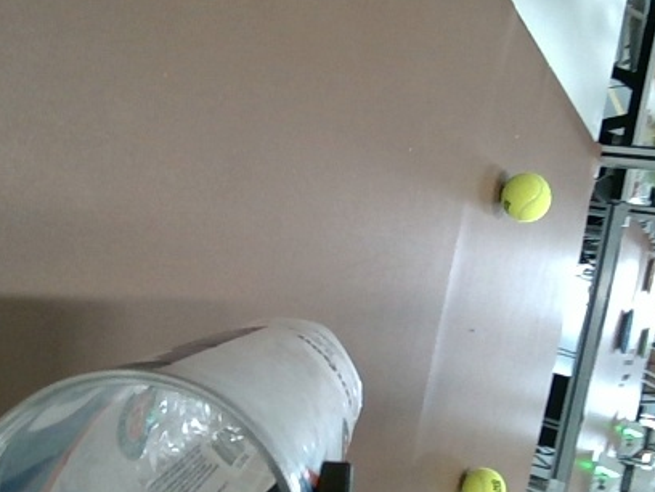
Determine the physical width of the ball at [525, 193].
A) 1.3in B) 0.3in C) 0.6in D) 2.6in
D
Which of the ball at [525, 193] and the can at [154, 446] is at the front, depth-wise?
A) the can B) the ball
A
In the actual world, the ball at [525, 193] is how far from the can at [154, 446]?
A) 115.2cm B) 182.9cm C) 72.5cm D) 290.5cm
C
